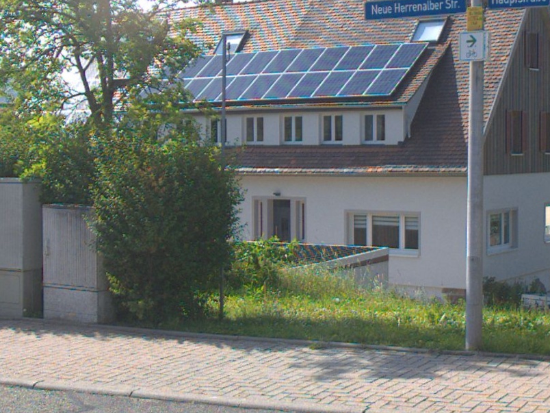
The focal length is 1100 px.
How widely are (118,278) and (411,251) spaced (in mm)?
24421

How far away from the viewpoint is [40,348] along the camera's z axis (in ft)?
34.7

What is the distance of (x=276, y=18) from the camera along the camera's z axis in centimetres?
4281

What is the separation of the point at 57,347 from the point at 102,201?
5.94 ft

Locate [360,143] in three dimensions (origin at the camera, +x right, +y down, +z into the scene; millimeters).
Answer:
(2793, -1961, 36050)

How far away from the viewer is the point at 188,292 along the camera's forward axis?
1204 centimetres

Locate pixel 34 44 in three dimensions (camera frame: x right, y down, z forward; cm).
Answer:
(-298, -191, 1378)

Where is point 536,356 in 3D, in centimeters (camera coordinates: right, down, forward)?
(218, 119, 916)

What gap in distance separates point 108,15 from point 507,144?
25517 mm

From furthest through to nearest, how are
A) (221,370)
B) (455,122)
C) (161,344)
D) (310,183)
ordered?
(310,183)
(455,122)
(161,344)
(221,370)

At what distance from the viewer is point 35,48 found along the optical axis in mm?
14130

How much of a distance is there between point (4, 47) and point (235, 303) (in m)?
4.26

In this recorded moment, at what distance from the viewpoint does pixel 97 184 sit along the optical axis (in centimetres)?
1201

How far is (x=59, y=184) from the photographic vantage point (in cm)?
1234

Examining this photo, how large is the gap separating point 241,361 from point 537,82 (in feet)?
99.8

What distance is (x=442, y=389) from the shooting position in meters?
8.14

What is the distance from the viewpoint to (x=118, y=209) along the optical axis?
38.2 ft

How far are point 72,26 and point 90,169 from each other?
2501 mm

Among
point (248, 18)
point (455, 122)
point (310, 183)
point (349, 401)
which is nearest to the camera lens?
point (349, 401)

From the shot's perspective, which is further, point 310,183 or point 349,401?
point 310,183

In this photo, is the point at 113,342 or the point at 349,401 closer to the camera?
the point at 349,401

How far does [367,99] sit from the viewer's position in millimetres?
35848

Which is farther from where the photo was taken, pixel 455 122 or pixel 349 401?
pixel 455 122
